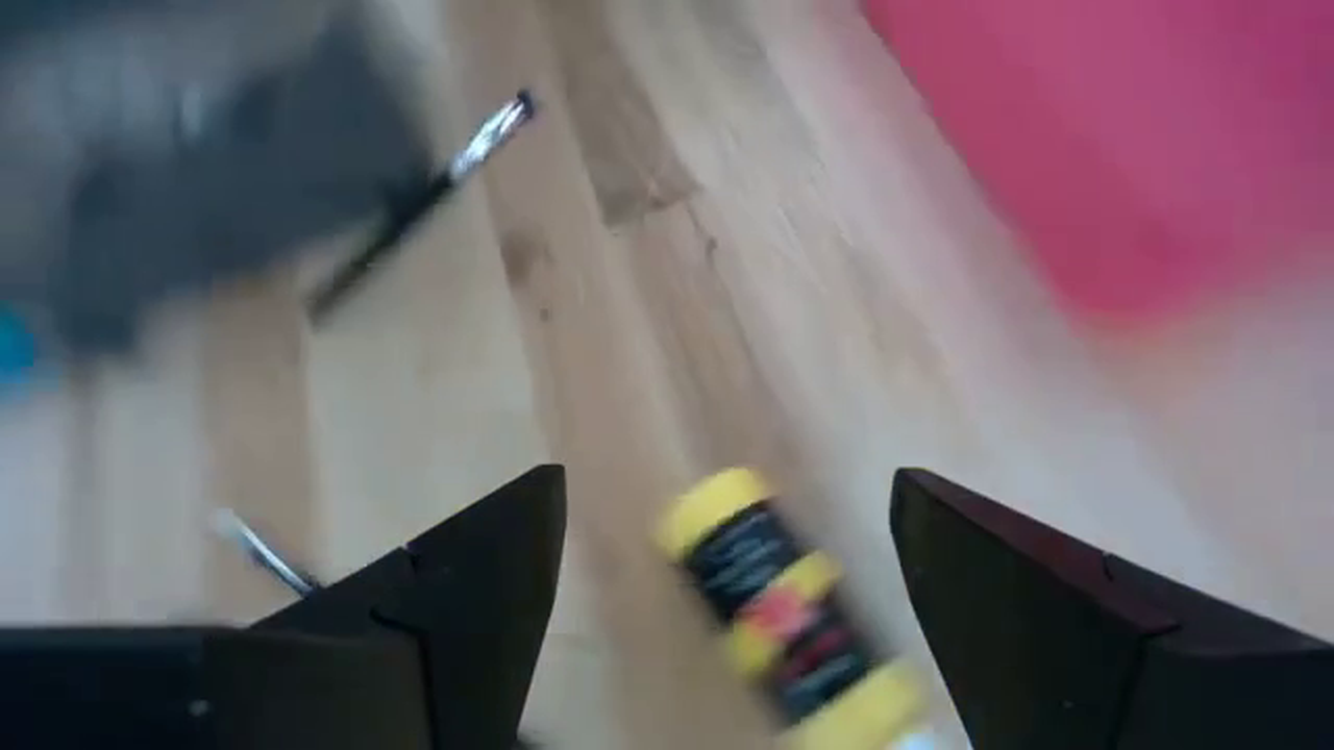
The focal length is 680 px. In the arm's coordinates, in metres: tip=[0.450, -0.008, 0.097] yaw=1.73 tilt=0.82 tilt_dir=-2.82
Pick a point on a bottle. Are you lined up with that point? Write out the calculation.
Bottle: pixel (782, 605)
Going straight down, the gripper lands at: (761, 578)
Error right in the image ≈ 0.005 m
Error up in the image ≈ -0.007 m
Image right, in the arm's axes = (cos(yaw), sin(yaw)) = (cos(1.73), sin(1.73)) = (-0.159, 0.987)
Image up, in the arm's axes = (-sin(yaw), cos(yaw)) = (-0.987, -0.159)
Move = error right * image right + error up * image up = 0.005 * (-0.159, 0.987) + (-0.007) * (-0.987, -0.159) = (0.006, 0.006) m
Target = tip + move = (0.450, -0.008) + (0.006, 0.006) = (0.456, -0.002) m
Length of the move = sqrt(0.006^2 + 0.006^2) = 0.008 m
Lined up (within 0.02 m)? 0.008 < 0.02, so yes
